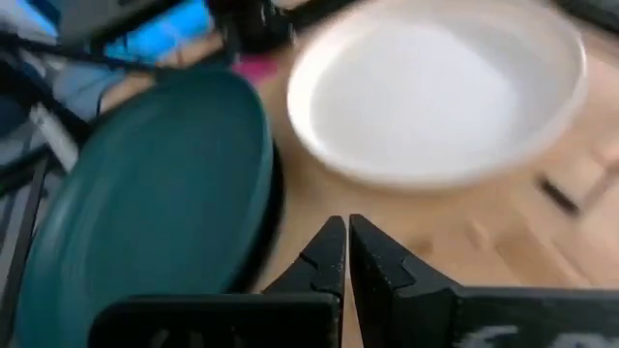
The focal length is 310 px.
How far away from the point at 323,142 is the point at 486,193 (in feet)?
0.699

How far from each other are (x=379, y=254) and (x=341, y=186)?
0.427 feet

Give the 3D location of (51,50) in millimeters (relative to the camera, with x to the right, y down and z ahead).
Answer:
(-399, -185, 468)

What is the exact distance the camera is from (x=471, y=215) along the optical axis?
317 mm

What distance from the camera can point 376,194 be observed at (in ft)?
0.636

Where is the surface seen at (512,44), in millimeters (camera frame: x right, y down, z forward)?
(132, -87, 211)

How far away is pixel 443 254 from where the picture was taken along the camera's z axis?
0.304 meters

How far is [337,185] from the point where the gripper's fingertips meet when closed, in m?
0.097

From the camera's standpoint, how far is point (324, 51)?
253 mm

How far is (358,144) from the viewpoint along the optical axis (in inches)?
8.03

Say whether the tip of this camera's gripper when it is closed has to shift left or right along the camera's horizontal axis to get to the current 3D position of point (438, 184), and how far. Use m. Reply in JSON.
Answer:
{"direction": "right", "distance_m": 0.055}

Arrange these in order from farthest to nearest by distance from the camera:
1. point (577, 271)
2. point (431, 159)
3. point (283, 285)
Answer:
point (577, 271) → point (431, 159) → point (283, 285)

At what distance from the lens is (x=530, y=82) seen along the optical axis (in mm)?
194

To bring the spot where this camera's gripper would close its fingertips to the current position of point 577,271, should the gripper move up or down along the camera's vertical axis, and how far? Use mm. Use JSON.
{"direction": "down", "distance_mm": 65}

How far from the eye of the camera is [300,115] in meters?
0.208

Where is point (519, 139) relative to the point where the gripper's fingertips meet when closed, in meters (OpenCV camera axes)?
(0.103, -0.038, 0.065)

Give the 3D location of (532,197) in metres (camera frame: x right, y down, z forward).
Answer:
(0.213, 0.024, 0.308)

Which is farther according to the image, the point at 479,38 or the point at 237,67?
the point at 237,67

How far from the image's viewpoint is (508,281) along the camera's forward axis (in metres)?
0.276

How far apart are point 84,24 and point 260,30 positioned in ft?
1.748

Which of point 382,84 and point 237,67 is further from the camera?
point 237,67

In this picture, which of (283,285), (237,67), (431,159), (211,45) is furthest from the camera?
(211,45)

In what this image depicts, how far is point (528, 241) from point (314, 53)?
25.6 cm

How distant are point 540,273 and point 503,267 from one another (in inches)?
1.11

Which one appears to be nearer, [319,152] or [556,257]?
[319,152]

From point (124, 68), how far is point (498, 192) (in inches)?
22.89

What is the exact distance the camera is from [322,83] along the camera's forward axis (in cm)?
24.1
